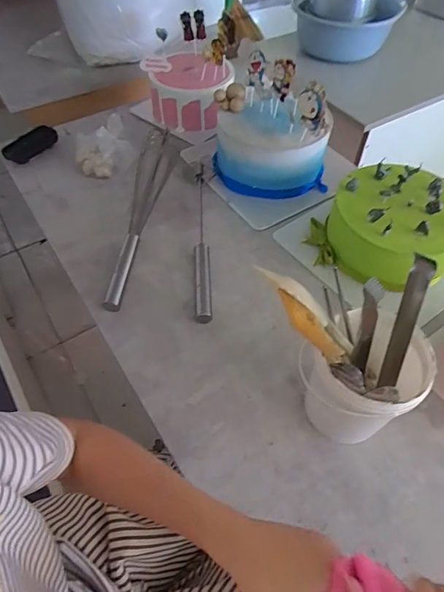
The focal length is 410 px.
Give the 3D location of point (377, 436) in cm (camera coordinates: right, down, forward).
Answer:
(18.6, 16.8, 49.1)

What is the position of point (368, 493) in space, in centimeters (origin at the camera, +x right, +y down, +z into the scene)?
(16.3, 21.9, 45.7)

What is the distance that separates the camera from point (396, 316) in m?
0.429

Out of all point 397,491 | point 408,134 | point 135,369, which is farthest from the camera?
point 408,134

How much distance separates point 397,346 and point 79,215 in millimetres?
562

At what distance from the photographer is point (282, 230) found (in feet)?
2.277

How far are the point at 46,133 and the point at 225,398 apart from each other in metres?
0.663

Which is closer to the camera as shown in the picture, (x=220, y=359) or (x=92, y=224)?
(x=220, y=359)

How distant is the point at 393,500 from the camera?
454 mm

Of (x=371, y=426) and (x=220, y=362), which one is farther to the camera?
(x=220, y=362)

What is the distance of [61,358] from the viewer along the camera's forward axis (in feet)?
3.449

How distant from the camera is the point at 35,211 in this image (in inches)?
28.93

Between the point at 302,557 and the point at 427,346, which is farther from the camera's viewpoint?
the point at 427,346

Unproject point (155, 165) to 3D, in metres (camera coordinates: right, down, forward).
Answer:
(-0.128, -0.250, 0.790)

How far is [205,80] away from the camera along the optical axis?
838mm

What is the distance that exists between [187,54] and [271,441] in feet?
2.568

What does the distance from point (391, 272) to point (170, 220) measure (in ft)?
1.202

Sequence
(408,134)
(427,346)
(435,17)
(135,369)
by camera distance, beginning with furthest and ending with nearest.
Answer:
(435,17), (408,134), (135,369), (427,346)

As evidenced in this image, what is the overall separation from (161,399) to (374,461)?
264 millimetres

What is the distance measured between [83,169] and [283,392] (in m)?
0.551

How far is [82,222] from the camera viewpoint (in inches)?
28.17

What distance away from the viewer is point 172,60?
2.855ft

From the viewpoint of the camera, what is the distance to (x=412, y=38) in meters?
1.414
